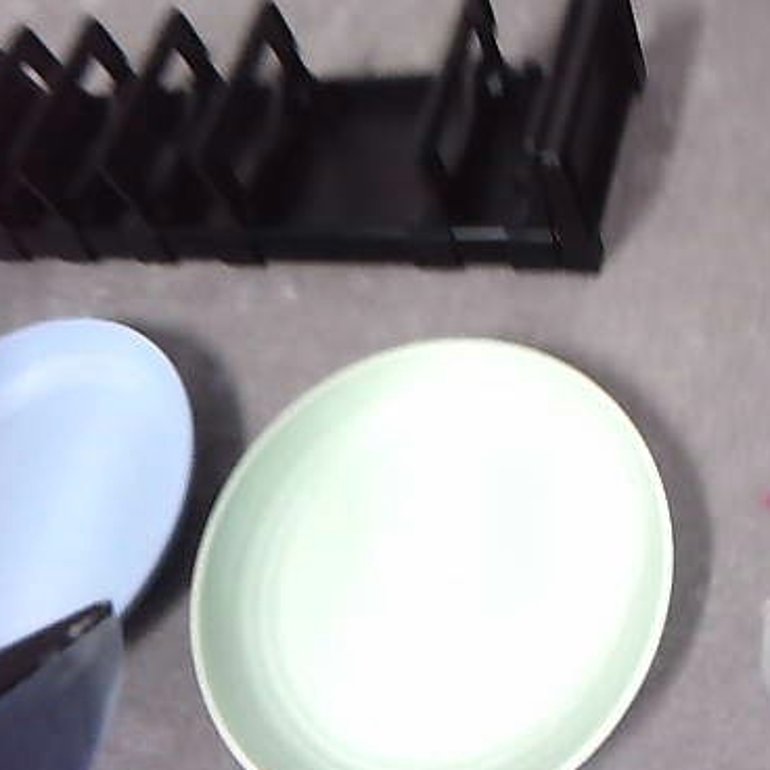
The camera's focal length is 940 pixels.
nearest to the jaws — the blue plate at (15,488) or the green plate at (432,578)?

The green plate.

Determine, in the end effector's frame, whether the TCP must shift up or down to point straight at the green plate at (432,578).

Down.

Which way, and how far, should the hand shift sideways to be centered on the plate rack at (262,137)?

Left 11 centimetres.

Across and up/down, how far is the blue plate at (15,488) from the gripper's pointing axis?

Left 23 centimetres and down 12 centimetres.

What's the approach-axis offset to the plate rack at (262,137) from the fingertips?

42 centimetres.

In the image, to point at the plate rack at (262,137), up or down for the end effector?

Up.

